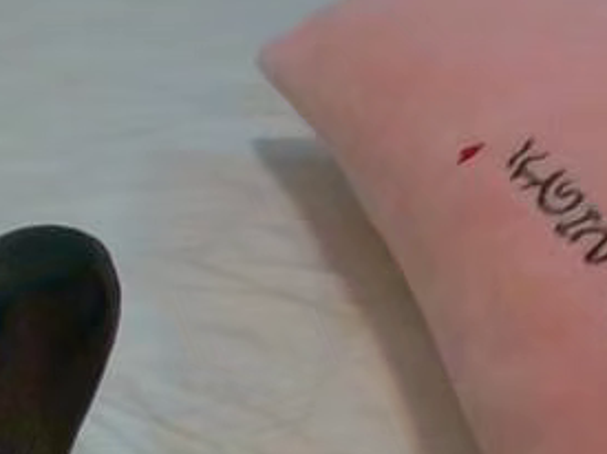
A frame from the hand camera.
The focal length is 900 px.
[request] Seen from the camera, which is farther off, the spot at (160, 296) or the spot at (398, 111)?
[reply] The spot at (160, 296)
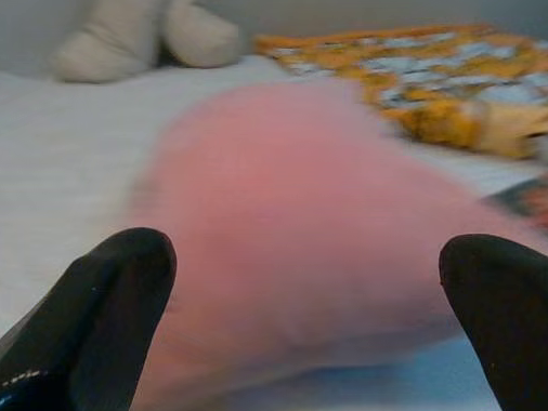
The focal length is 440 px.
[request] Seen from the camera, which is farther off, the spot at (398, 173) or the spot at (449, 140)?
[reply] The spot at (449, 140)
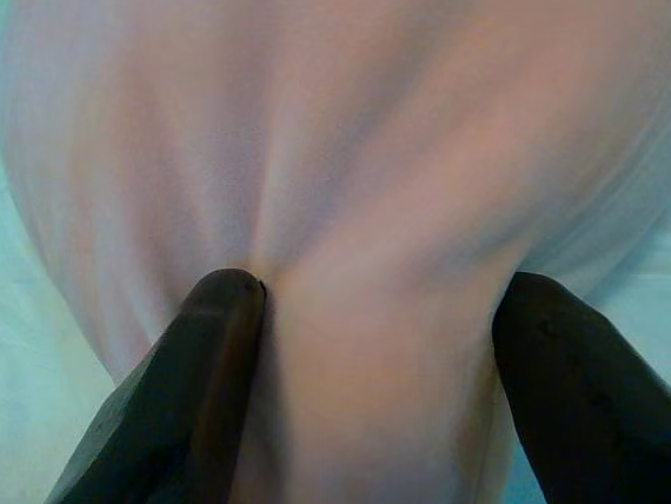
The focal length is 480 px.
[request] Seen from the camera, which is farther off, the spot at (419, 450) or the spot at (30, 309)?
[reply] The spot at (30, 309)
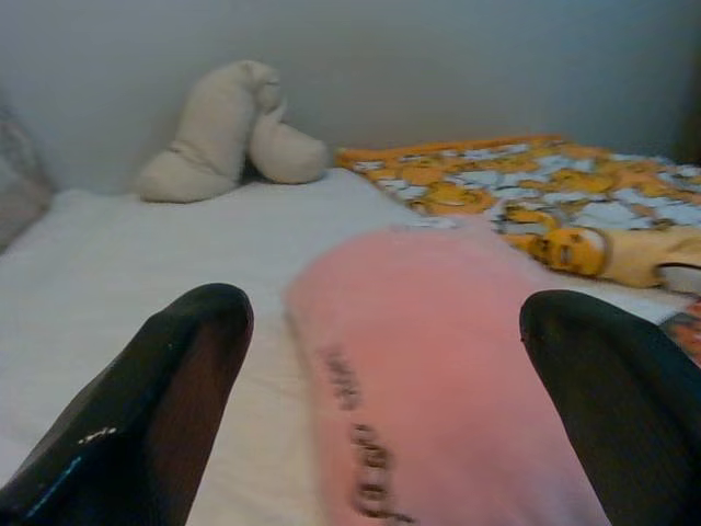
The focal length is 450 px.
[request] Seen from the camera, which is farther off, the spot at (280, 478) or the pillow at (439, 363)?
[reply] The spot at (280, 478)
